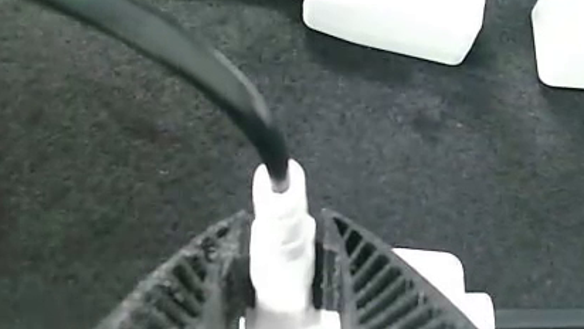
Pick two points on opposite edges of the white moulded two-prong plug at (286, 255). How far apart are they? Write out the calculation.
Actual span ≈ 1.2 cm
Endpoints: (251, 255), (315, 255)
Span in the image = 315 - 251 = 64 px
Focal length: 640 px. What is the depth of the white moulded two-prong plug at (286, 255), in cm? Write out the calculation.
Depth = focal length * actual span / span in the image = 640 * 1.2 / 64 = 12.0 cm
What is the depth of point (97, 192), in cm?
16.3
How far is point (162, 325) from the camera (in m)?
0.094
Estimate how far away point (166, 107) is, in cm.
17.4
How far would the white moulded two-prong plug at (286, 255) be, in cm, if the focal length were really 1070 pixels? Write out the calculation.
Depth = focal length * actual span / span in the image = 1070 * 1.2 / 64 = 20.1 cm
